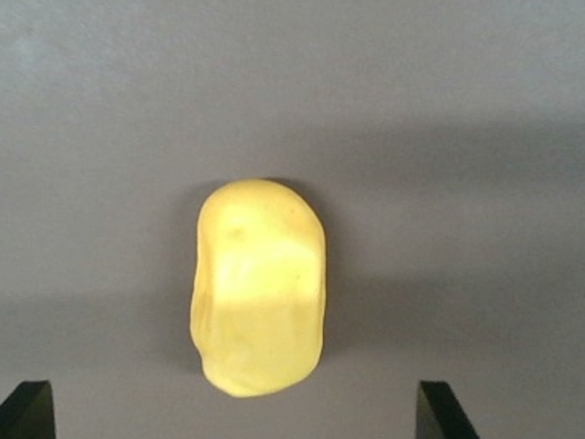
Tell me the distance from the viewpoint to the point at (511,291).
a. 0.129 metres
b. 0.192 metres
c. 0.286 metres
c
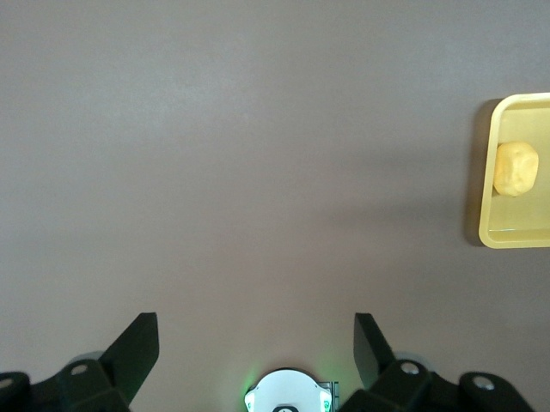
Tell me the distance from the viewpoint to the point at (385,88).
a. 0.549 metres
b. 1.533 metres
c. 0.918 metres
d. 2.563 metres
a
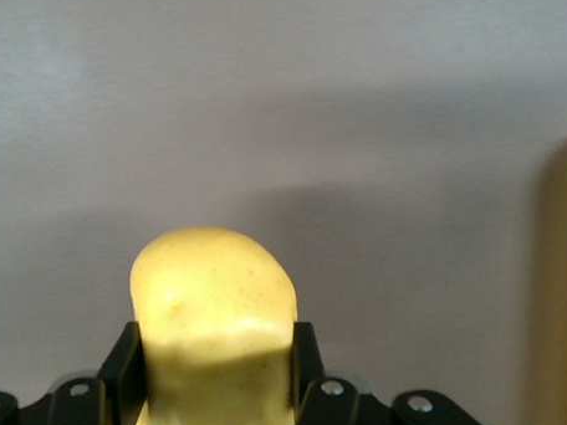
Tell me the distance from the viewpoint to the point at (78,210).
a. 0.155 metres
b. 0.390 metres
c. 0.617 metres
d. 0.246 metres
d
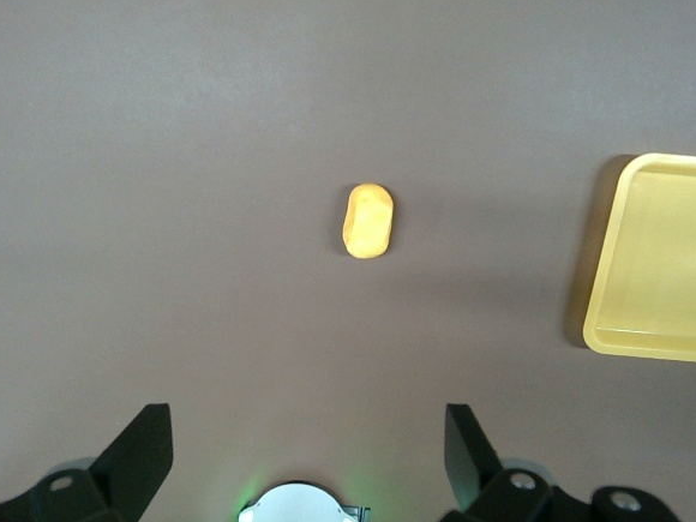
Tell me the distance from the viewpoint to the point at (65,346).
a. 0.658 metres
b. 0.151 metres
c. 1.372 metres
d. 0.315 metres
a
